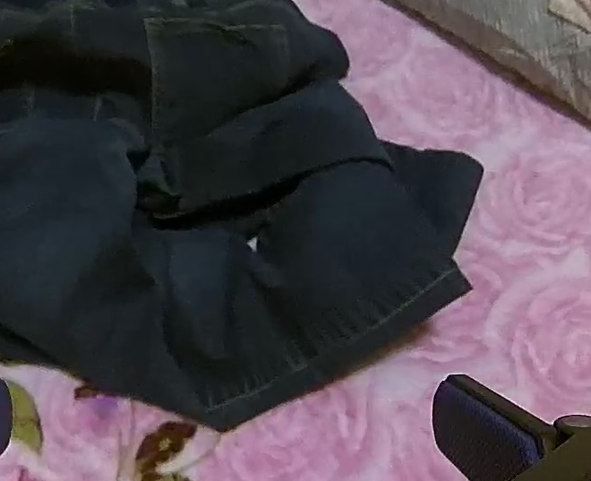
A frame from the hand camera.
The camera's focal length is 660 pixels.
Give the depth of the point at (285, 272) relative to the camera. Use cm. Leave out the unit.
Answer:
48.7
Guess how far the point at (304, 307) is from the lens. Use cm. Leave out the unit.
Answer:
48.1
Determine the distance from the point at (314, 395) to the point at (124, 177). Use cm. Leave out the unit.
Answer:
21.3
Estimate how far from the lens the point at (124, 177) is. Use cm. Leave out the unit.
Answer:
48.0
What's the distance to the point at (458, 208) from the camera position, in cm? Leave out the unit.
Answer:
56.1
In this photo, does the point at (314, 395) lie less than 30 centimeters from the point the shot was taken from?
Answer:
no
